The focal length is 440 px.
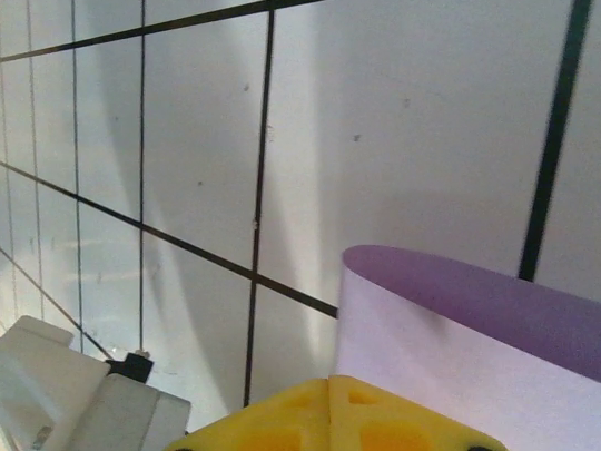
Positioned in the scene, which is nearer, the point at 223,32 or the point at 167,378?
the point at 223,32

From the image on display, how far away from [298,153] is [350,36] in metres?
0.040

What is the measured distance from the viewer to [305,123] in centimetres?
14.9

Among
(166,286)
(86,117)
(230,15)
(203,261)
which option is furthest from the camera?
(86,117)

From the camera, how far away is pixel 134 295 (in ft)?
0.853

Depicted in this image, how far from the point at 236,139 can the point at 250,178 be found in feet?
0.058

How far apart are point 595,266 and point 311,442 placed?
7.1 cm

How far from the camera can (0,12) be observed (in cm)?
41.7

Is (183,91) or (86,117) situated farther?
(86,117)

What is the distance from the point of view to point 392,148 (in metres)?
0.125

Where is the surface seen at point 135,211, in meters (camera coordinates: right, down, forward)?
(-0.092, -0.008, 0.249)

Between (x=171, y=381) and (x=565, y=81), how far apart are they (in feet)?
0.729

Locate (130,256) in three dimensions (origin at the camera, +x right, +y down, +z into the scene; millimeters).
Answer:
(-99, 18, 259)

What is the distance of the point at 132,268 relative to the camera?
0.258 m

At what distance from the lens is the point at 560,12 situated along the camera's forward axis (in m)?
0.092

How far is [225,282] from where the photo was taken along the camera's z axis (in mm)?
190

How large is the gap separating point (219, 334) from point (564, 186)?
0.151m

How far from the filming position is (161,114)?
0.218 metres

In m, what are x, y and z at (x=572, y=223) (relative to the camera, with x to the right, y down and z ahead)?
(0.059, -0.001, 0.093)

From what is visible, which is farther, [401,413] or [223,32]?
[223,32]

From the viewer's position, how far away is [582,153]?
0.091 meters

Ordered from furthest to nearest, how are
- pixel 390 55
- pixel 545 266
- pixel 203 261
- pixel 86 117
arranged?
pixel 86 117 → pixel 203 261 → pixel 390 55 → pixel 545 266

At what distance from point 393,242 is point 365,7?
0.068 m
